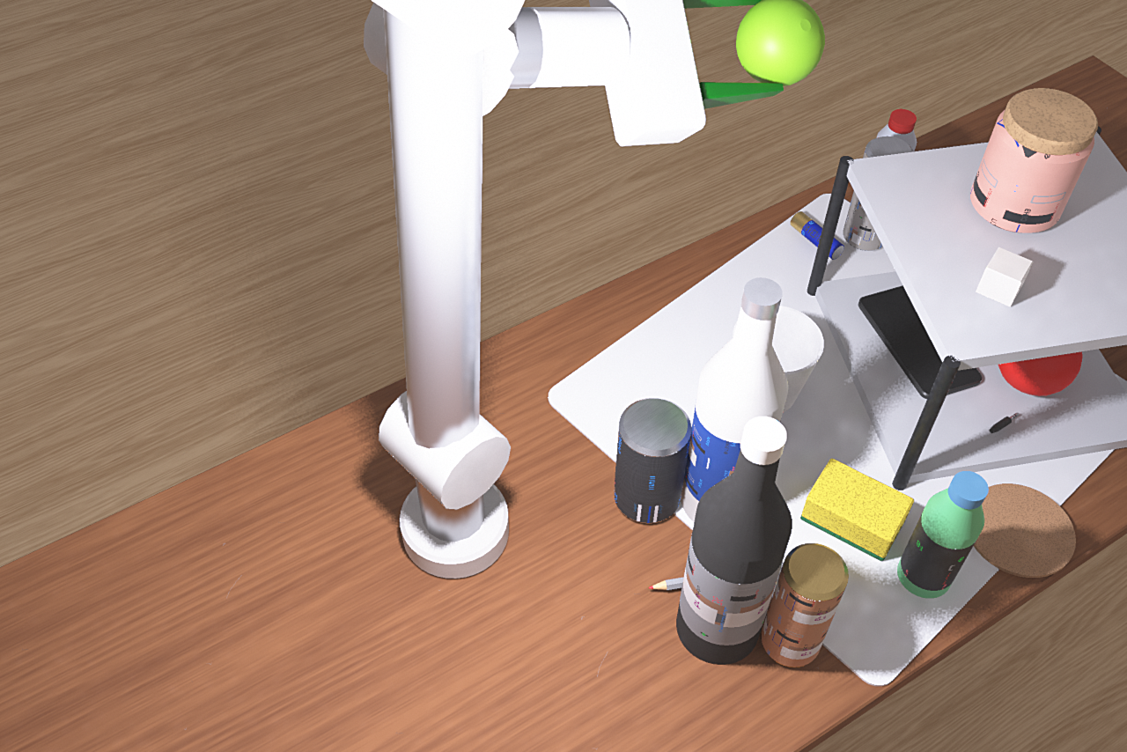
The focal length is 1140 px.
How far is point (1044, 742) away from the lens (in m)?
1.75

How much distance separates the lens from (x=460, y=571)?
1.06 metres

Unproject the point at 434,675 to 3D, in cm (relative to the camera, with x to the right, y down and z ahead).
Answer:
(-11.4, 26.6, 101.3)

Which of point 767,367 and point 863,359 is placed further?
point 863,359

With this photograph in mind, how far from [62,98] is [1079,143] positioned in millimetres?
2406

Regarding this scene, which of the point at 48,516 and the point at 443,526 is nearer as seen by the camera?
the point at 443,526

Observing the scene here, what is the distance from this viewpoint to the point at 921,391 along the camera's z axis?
1.19 metres

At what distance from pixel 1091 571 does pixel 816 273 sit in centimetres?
100.7

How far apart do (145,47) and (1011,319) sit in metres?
2.43

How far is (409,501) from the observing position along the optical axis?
1.08 meters

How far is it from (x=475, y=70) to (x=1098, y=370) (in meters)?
0.83

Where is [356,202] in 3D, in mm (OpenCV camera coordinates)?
(-451, -377, 2487)

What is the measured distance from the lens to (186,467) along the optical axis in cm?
205.4

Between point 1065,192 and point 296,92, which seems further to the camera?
point 296,92

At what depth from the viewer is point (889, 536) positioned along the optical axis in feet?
3.46

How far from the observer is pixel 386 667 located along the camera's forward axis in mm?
1018

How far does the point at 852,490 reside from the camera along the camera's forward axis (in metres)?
1.09
